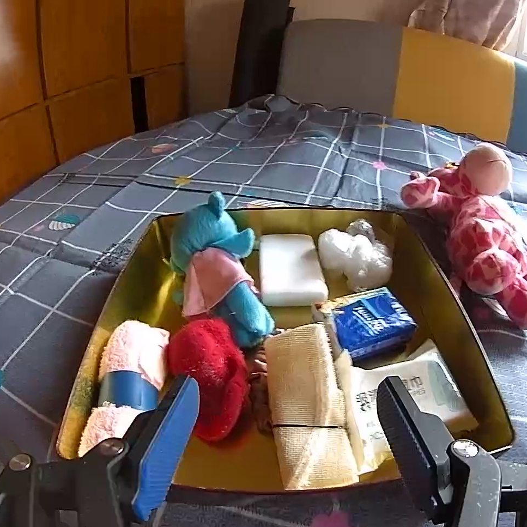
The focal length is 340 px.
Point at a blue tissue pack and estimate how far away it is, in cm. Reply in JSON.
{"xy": [372, 323], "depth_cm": 24.9}
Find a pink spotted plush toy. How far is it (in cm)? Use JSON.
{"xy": [487, 252], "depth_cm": 26.0}
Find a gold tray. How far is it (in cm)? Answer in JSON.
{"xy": [242, 463], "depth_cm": 19.7}
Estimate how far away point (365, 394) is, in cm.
21.2
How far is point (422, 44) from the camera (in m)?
0.750
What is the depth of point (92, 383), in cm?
19.6
